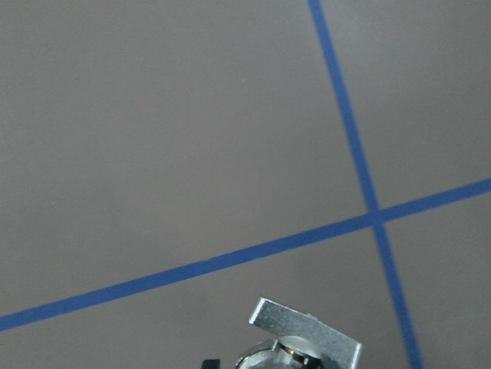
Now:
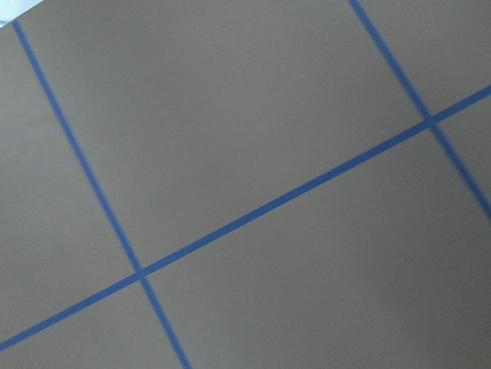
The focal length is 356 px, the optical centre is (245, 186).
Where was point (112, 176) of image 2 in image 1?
out of view
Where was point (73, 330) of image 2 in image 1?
out of view
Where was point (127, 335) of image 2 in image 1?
out of view
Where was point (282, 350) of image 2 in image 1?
out of view
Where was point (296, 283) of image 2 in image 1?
out of view
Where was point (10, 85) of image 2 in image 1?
out of view
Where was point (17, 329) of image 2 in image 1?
out of view
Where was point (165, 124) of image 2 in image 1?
out of view
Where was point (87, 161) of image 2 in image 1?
out of view
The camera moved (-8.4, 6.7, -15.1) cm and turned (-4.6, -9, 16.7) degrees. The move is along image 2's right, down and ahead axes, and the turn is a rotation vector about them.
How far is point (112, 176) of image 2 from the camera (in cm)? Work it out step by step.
Same point in image 1: out of view, so can't triangulate
Estimated depth ≈ 46.1 cm
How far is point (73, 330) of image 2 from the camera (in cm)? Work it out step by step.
Same point in image 1: out of view, so can't triangulate
Estimated depth ≈ 45.9 cm
